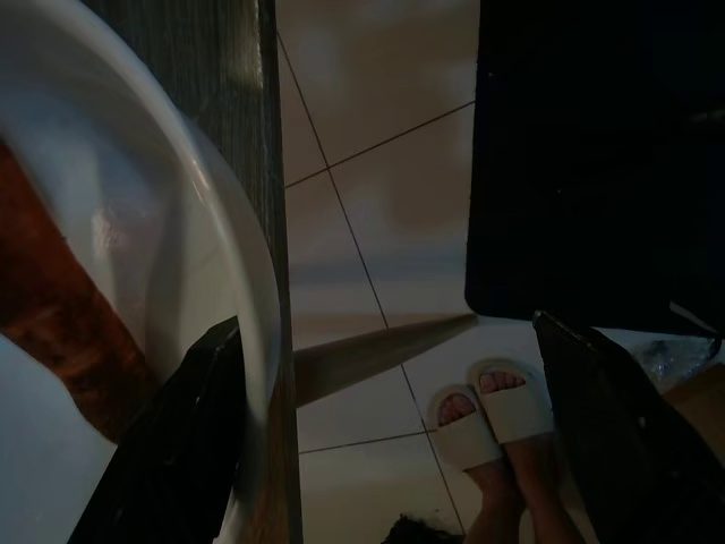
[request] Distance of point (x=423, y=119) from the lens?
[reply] 829 millimeters
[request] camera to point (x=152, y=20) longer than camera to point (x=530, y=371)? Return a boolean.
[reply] false
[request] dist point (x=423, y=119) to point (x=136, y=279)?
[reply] 778 millimeters
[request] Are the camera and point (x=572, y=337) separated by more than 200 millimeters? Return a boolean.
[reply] false
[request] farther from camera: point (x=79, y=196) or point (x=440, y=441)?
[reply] point (x=440, y=441)
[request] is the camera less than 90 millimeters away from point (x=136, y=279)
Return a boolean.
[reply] false
